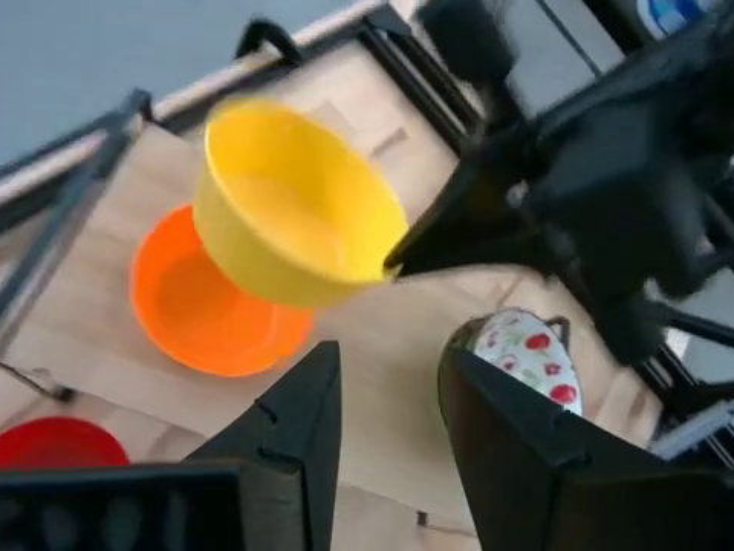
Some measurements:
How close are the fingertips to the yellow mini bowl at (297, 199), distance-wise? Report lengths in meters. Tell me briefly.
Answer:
Something like 0.207 m.
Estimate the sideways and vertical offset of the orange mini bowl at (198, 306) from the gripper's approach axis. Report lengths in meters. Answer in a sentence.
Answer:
You'd move 0.115 m left and 0.073 m down.
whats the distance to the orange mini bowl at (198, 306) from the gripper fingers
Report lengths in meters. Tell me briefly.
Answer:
0.247 m, roughly.
